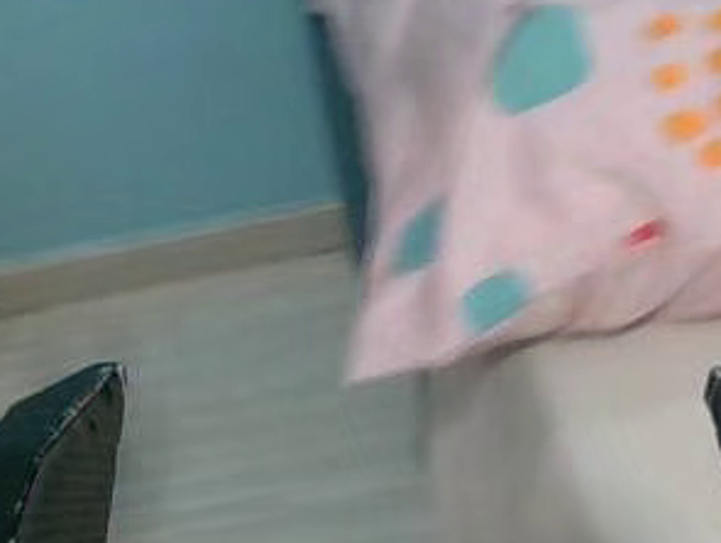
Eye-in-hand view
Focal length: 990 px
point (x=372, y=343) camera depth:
432 mm
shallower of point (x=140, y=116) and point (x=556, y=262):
point (x=556, y=262)
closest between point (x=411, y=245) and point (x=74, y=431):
point (x=74, y=431)
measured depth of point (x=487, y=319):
405 mm
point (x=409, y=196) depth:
463 mm
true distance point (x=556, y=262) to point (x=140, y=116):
600 mm
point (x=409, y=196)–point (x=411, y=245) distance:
31 mm
